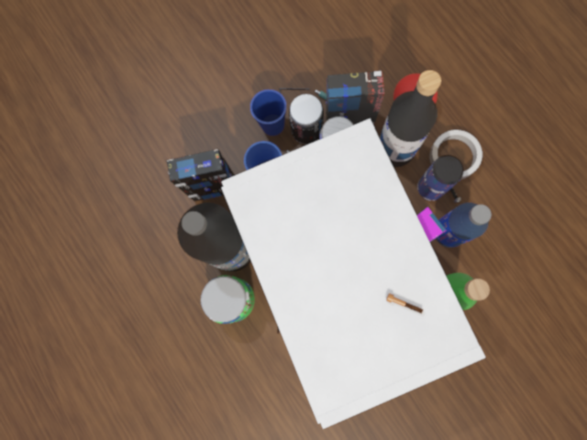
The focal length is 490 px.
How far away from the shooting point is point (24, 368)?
3.064 feet

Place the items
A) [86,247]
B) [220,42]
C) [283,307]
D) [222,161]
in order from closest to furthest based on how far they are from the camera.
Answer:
[283,307] → [222,161] → [86,247] → [220,42]

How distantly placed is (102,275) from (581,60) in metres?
1.05

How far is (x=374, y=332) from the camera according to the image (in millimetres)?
667

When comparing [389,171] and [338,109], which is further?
[338,109]

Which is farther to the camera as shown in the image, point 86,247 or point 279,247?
point 86,247

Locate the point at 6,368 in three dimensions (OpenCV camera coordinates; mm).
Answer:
(-551, 287, 935)

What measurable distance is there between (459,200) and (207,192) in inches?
19.02

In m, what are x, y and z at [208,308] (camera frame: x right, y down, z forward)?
(-0.145, 0.152, 0.833)

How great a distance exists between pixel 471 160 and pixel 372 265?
0.41m

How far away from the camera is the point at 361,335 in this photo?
66.7cm

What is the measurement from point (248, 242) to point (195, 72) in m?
0.49

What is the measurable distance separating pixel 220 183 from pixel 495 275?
0.55m

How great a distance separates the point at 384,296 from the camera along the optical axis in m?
0.68

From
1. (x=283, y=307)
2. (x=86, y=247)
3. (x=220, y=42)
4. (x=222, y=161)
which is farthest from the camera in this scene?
(x=220, y=42)

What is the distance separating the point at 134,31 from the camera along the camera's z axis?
3.432 feet

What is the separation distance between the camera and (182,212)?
3.188 ft

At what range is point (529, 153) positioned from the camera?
3.141 ft

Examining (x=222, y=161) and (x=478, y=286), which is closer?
(x=478, y=286)

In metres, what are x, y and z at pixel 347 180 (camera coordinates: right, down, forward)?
(0.078, -0.058, 0.706)

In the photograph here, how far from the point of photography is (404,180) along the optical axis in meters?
0.96

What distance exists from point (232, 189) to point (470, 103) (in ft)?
1.82

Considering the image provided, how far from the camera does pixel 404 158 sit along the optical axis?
35.74 inches
